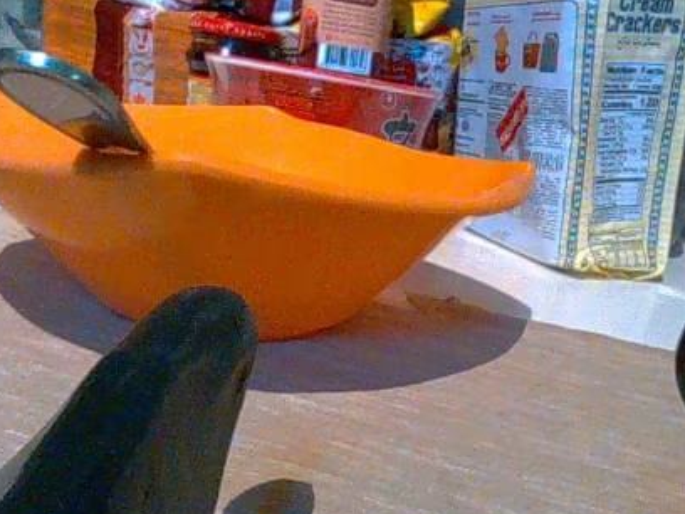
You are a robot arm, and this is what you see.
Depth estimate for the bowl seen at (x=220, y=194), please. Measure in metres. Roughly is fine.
Roughly 0.14 metres from the viewpoint.
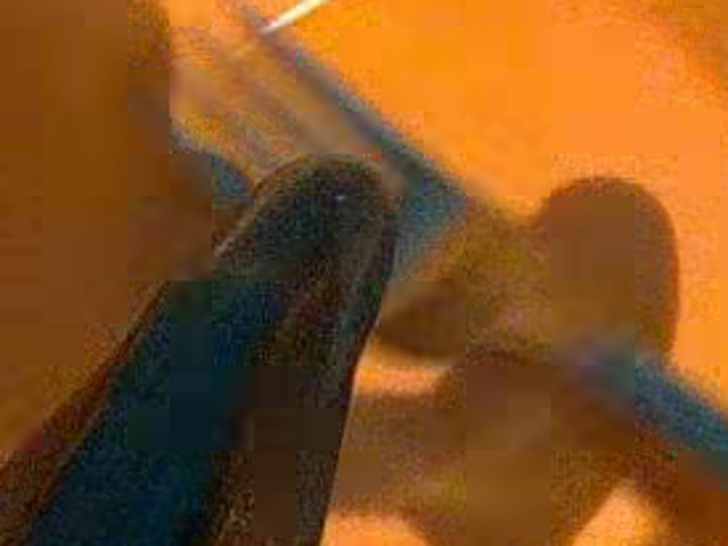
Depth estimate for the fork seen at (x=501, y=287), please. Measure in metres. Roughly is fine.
Roughly 0.15 metres from the viewpoint.
